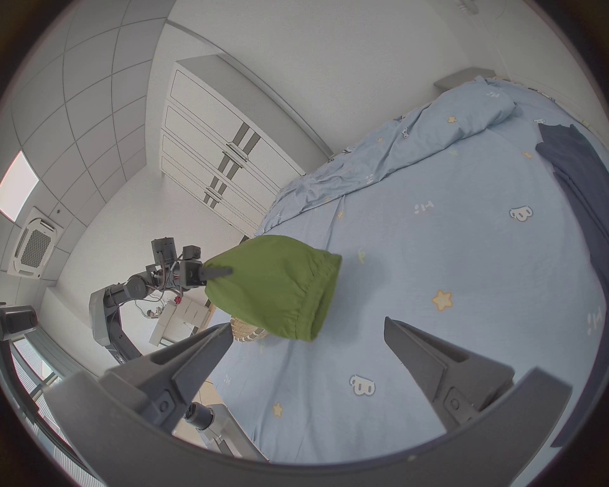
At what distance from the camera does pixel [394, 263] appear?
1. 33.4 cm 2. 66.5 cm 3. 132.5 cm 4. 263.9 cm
1. 33.4 cm
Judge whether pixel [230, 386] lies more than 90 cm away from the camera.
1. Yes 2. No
2. No
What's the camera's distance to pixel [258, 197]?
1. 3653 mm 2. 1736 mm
2. 1736 mm
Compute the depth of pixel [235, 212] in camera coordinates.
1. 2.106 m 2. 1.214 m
1. 2.106 m
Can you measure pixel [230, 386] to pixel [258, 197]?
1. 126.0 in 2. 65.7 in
2. 65.7 in
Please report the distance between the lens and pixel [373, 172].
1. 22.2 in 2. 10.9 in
1. 22.2 in
